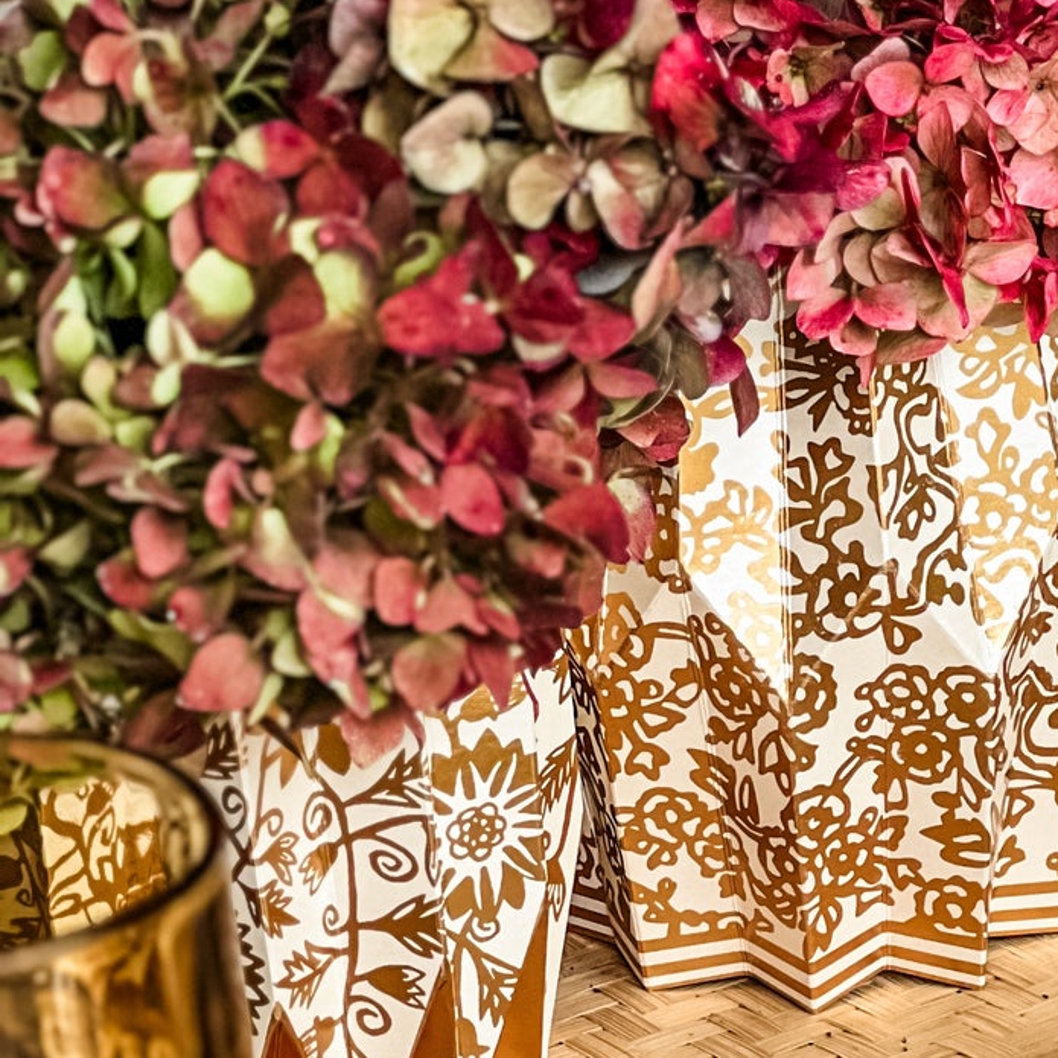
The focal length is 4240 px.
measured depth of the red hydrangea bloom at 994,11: 78.2 cm
